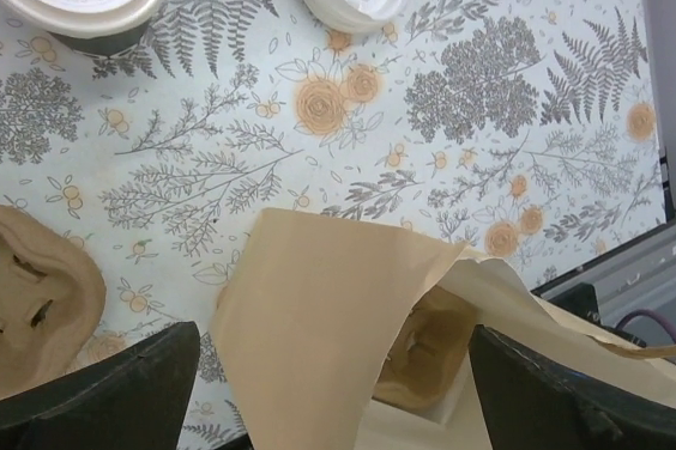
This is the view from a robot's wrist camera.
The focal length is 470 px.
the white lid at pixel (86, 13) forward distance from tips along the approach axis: 0.150 m.
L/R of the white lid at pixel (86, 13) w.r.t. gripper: Left.
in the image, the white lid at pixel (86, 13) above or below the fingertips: Above.
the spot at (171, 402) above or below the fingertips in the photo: Below.
